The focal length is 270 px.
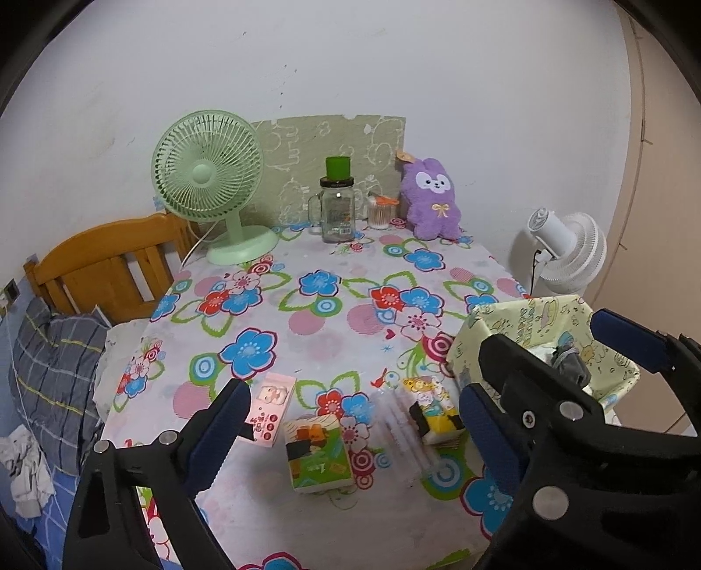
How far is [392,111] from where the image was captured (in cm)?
53.1

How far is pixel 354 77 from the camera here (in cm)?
46.4

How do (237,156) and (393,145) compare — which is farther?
(393,145)

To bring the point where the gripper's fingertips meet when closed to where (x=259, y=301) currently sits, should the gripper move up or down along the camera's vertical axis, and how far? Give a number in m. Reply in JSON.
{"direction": "up", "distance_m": 0.044}

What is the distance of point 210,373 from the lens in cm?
31.1

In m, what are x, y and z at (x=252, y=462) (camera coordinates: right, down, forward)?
(-0.102, 0.157, 0.226)

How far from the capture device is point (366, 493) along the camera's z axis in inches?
8.15

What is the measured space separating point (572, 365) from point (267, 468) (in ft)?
1.125

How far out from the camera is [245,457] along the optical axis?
0.755ft

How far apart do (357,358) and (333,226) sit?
329mm

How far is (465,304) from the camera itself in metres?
0.417

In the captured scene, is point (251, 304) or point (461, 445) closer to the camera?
point (461, 445)

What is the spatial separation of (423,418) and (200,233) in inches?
27.85

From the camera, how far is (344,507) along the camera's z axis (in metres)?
0.196

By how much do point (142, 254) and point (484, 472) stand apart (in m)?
0.909

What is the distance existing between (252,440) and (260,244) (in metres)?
0.430

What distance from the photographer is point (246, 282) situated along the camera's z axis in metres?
0.474

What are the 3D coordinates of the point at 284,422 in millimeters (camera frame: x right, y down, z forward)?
(-75, 125, 267)

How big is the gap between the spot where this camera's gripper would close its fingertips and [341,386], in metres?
0.183

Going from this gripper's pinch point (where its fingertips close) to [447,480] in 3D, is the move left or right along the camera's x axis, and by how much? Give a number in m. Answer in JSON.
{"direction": "right", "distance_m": 0.091}

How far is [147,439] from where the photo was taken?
22.5cm

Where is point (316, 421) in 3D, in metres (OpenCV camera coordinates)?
(-0.036, 0.112, 0.246)

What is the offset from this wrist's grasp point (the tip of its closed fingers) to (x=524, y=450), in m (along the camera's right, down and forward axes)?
(0.049, 0.006, -0.073)

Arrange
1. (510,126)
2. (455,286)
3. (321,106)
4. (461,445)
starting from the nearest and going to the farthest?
1. (461,445)
2. (455,286)
3. (321,106)
4. (510,126)

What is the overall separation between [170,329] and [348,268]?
341 mm

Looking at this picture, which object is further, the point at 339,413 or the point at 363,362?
the point at 363,362

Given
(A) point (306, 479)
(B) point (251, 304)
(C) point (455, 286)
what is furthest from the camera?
(C) point (455, 286)
